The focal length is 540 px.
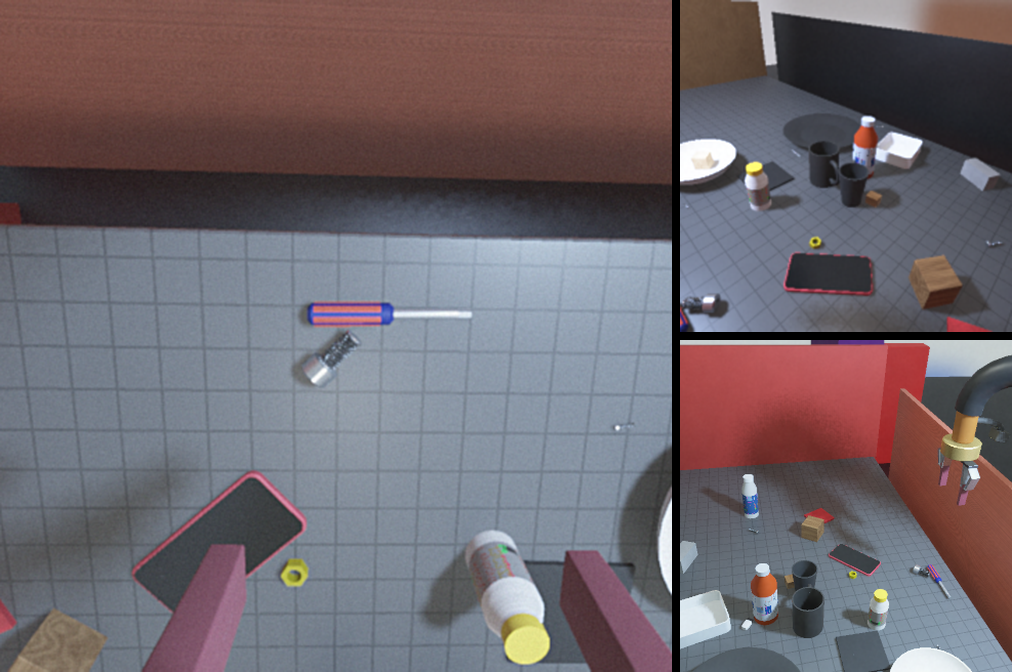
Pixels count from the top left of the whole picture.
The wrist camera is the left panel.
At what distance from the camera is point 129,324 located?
1.384 ft

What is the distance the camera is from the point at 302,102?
37.1 cm

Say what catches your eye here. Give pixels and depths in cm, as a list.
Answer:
- bolt (329, 360): 40.5 cm
- nut (294, 578): 46.3 cm
- screwdriver (372, 314): 39.7 cm
- bottle (507, 595): 38.3 cm
- block (61, 647): 45.5 cm
- phone (221, 521): 44.9 cm

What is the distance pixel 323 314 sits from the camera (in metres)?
0.398

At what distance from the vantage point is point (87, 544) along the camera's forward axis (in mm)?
466

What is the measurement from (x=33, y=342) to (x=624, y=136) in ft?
1.733

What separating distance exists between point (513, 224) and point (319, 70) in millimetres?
1017

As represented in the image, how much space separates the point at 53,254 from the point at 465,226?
0.963 metres

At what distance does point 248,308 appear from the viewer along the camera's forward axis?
41.6 cm

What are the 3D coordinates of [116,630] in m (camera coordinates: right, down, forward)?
(-0.189, 0.256, 0.486)

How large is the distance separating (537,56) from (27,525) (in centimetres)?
49.7

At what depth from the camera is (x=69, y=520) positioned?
46.2cm

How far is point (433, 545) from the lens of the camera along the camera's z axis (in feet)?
1.507

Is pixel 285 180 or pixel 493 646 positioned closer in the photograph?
pixel 493 646

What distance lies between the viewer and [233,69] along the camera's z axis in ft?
0.951

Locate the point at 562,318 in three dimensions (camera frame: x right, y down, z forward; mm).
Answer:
(176, -14, 411)
